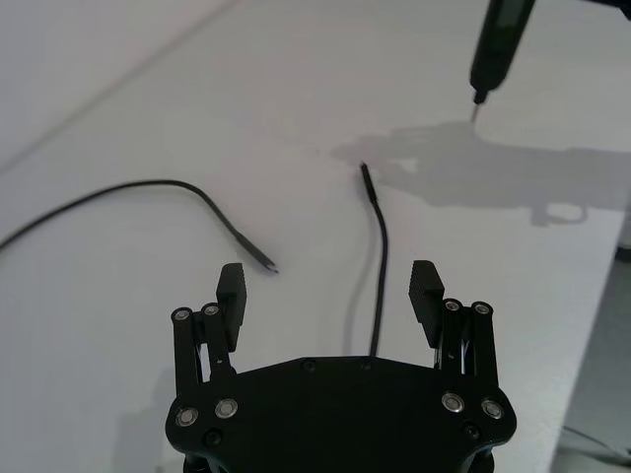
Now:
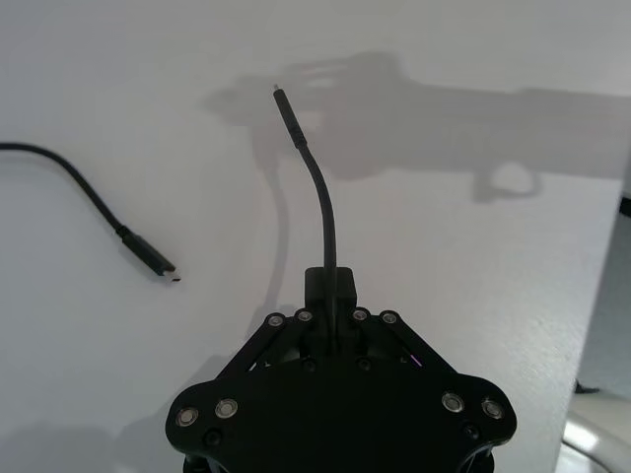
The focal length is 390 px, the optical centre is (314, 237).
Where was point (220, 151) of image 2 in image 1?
[311, 184]
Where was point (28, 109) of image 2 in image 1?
[173, 156]
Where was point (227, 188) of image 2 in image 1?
[316, 211]
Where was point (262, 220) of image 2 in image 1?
[343, 234]
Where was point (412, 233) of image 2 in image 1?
[467, 249]
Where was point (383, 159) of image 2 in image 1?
[441, 192]
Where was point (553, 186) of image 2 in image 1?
[597, 216]
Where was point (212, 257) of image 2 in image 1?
[304, 259]
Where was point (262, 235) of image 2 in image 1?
[343, 245]
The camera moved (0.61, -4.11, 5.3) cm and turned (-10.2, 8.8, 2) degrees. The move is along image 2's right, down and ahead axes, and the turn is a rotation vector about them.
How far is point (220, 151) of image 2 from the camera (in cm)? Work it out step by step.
Same point in image 1: (311, 184)
Lens distortion: small
With the camera's turn undone = (311, 184) rotated by (10.2, -8.8, -2) degrees = (246, 111)
Disparity in y = 111 - 151 = -40 px
Pixels from centre = 111 - 237 = -126 px
Depth = (focal length * move down - pixels from centre * move ahead) / disparity = (390 * (-4.11) - (-126) * 5.3) / (-40) = (-1602.9 - (-667.8)) / (-40) = -935.1 / (-40) = 23.4 cm
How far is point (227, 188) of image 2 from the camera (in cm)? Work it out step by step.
Same point in image 1: (316, 211)
Lens distortion: small
With the camera's turn undone = (316, 211) rotated by (10.2, -8.8, -2) degrees = (253, 140)
Disparity in y = 140 - 188 = -48 px
Pixels from centre = 140 - 237 = -97 px
Depth = (focal length * move down - pixels from centre * move ahead) / disparity = (390 * (-4.11) - (-97) * 5.3) / (-48) = (-1602.9 - (-514.1)) / (-48) = -1088.8 / (-48) = 22.7 cm
